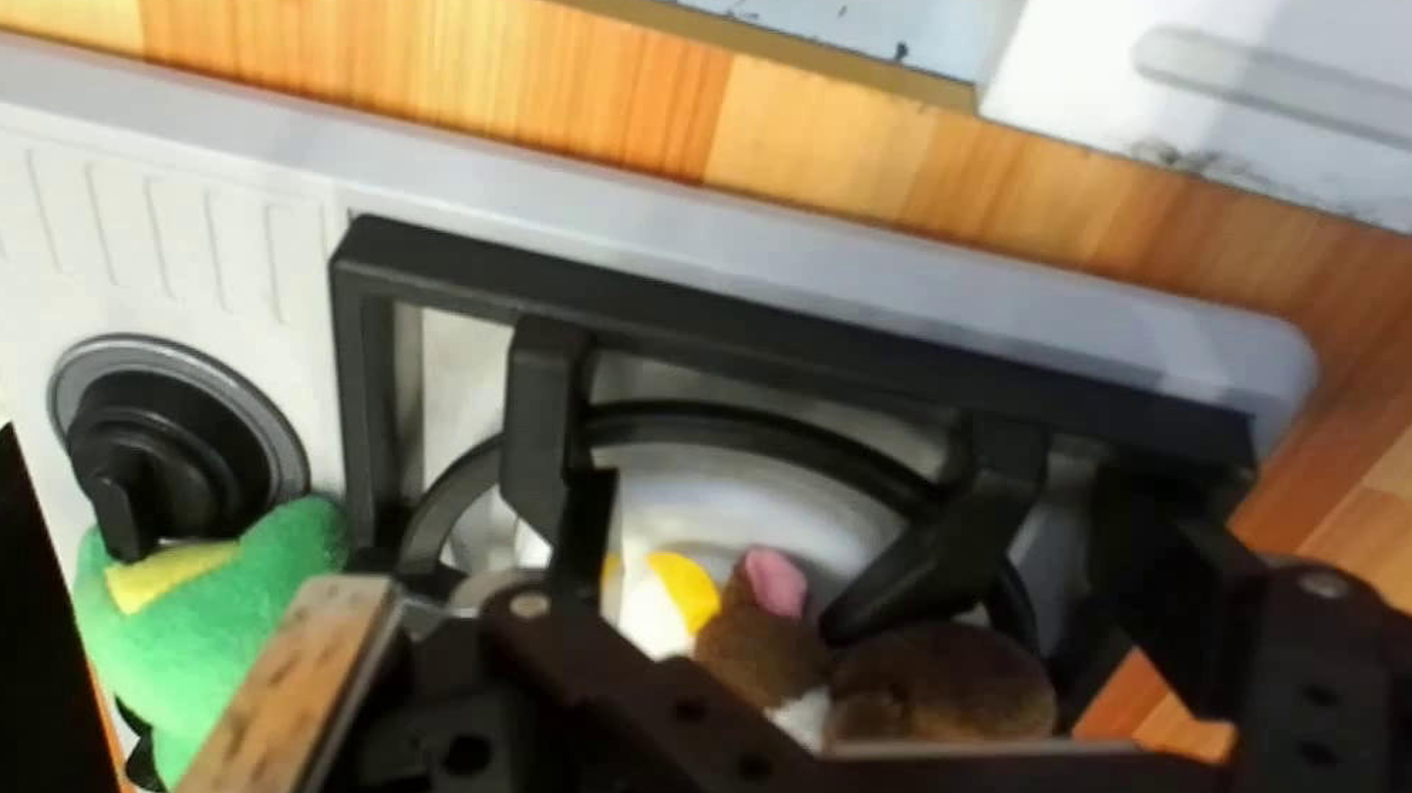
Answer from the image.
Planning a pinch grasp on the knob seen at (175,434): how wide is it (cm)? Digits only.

3.2

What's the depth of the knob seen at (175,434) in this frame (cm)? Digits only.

18.2

